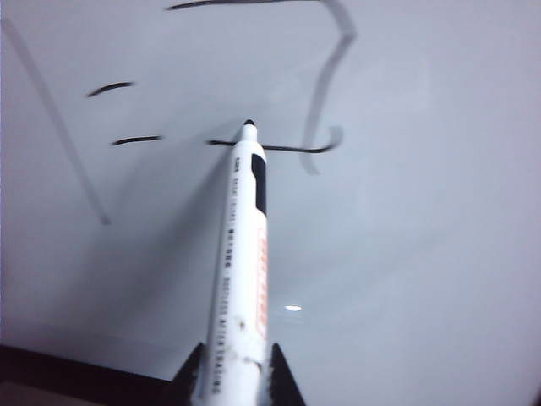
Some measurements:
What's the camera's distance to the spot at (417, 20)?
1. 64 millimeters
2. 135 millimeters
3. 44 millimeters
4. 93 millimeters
2
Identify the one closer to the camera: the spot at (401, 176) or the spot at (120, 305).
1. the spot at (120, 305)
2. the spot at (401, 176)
2
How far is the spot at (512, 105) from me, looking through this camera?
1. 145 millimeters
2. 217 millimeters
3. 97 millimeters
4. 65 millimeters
1
